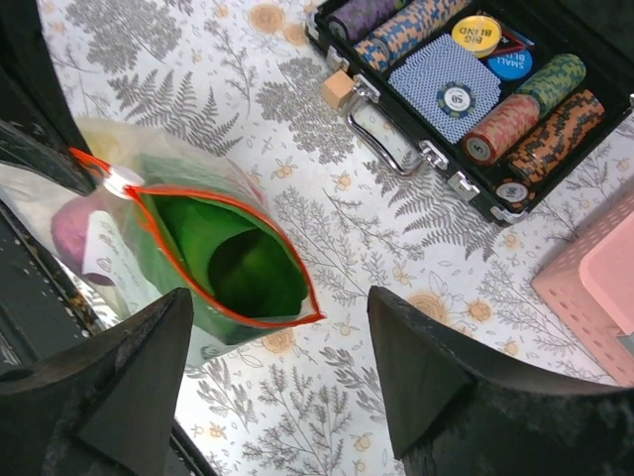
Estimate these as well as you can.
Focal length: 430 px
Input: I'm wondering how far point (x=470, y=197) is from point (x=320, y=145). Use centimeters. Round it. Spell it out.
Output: Sixteen centimetres
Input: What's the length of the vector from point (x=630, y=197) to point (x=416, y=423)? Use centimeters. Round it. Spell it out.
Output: Forty-five centimetres
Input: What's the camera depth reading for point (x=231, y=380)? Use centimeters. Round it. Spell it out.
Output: Thirty-eight centimetres
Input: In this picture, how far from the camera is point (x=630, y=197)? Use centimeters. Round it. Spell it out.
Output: Forty-four centimetres
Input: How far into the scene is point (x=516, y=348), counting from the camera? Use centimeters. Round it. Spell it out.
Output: Forty-two centimetres
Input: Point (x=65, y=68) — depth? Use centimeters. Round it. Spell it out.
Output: Forty-four centimetres
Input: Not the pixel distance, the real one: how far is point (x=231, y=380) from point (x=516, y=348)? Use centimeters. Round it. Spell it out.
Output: Twenty-seven centimetres
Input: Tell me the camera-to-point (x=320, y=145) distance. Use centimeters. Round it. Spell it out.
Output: Forty-five centimetres
